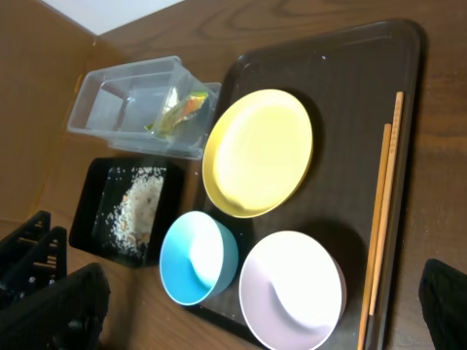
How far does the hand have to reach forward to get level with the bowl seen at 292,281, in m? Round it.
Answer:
0.21
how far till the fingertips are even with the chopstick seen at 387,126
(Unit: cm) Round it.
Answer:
27
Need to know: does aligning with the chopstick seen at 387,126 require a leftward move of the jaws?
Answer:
nope
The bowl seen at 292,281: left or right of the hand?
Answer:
right
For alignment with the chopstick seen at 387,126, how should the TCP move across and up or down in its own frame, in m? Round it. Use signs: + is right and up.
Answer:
[0.14, -0.03]
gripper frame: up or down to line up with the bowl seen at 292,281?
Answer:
down
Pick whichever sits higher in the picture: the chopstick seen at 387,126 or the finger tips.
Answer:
the chopstick seen at 387,126
